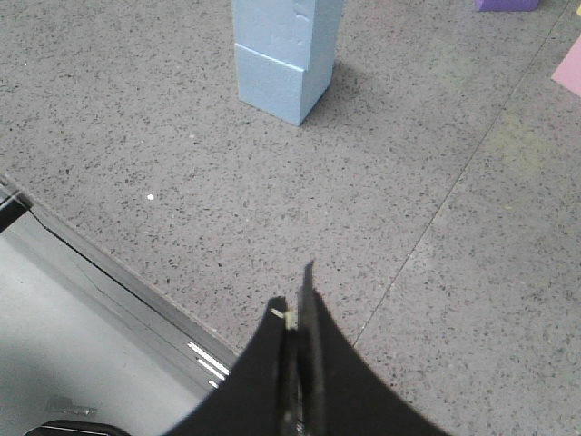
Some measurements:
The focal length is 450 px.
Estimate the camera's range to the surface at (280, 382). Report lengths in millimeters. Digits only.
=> 77
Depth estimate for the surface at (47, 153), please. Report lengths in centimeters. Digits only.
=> 34.5
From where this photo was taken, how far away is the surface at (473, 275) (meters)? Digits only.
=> 0.310
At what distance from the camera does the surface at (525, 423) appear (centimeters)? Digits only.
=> 26.3
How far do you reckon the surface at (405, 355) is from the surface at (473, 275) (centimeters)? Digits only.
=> 7.7
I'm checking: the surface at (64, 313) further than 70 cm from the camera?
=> Yes
